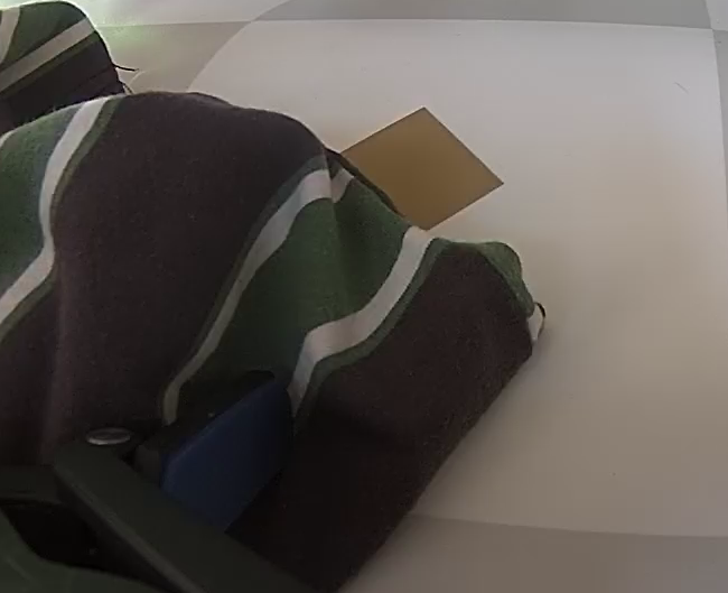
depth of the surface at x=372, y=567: 14.3 cm
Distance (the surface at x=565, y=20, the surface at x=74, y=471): 23.8 cm
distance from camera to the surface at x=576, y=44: 25.4 cm
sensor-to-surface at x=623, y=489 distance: 14.4 cm
